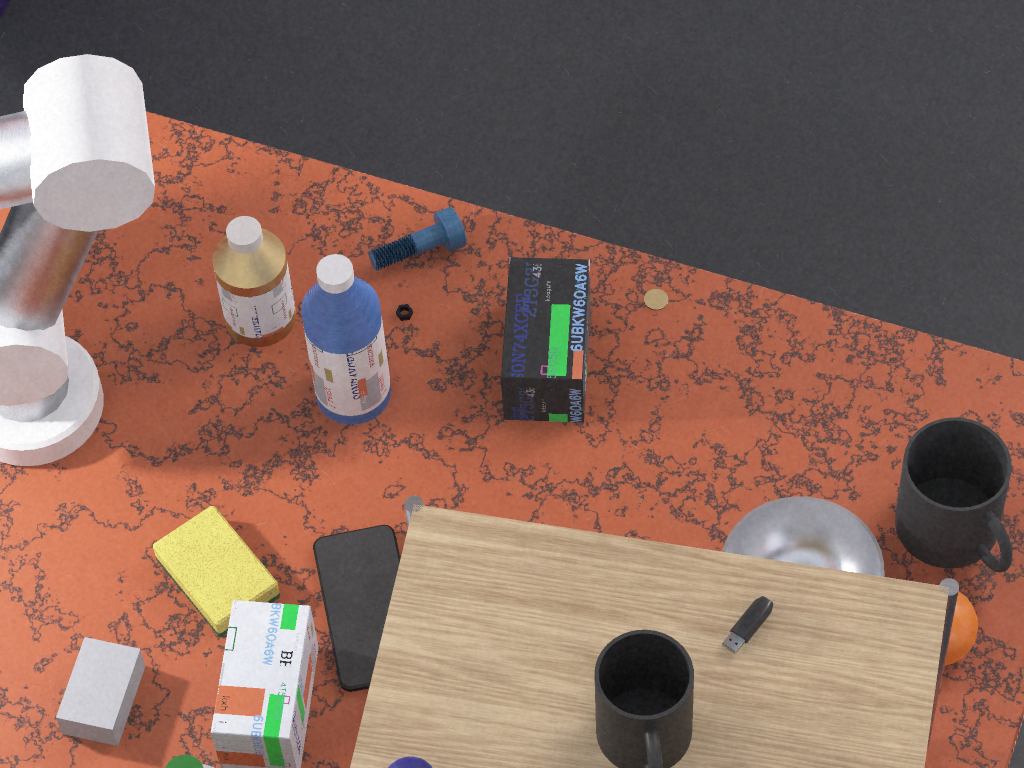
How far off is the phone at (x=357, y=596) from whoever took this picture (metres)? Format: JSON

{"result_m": 2.54}

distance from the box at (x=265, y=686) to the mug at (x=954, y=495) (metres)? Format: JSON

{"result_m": 0.61}

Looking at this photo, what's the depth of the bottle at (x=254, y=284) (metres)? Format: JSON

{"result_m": 2.60}

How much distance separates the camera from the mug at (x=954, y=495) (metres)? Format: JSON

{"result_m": 2.58}

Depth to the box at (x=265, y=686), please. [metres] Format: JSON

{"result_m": 2.43}

